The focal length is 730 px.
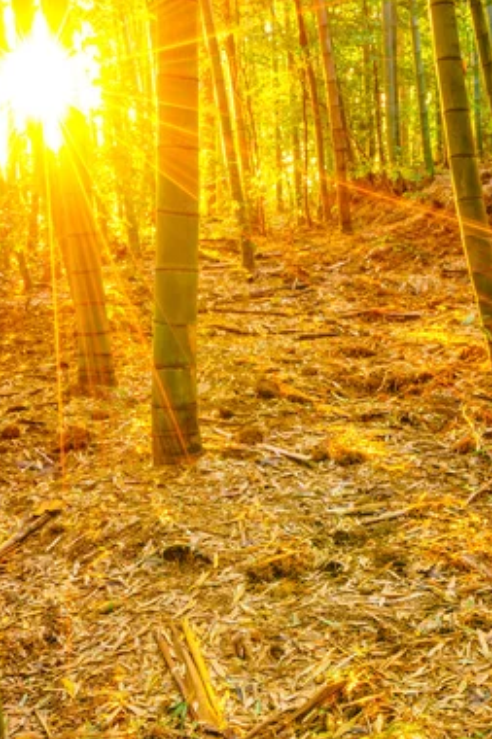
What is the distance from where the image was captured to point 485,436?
4146mm

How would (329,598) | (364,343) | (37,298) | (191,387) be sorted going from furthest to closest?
1. (37,298)
2. (364,343)
3. (191,387)
4. (329,598)

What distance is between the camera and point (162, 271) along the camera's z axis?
3886 millimetres

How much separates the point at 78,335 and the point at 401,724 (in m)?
3.88

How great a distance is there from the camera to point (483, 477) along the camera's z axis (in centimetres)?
373

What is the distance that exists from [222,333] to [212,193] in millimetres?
10564

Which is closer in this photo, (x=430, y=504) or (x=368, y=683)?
(x=368, y=683)

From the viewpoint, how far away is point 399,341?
647cm

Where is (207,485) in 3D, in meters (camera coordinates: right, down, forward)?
(-0.21, 0.61, 3.86)

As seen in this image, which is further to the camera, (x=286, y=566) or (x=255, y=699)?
(x=286, y=566)

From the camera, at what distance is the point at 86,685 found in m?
2.45

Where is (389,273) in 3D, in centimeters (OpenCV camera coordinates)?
(188, -125, 978)

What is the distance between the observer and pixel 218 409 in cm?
495

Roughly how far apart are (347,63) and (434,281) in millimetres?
11501

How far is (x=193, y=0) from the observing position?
12.0 feet

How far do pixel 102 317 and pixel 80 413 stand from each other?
71 cm

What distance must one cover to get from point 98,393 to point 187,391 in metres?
1.60

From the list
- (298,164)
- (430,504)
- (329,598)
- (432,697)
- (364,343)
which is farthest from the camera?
(298,164)

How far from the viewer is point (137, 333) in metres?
7.48

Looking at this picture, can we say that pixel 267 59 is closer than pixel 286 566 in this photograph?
No

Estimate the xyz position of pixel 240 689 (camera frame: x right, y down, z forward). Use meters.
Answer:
(-0.02, 1.06, 2.37)

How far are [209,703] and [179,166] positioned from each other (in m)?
2.53

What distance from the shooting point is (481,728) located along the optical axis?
2.10 meters
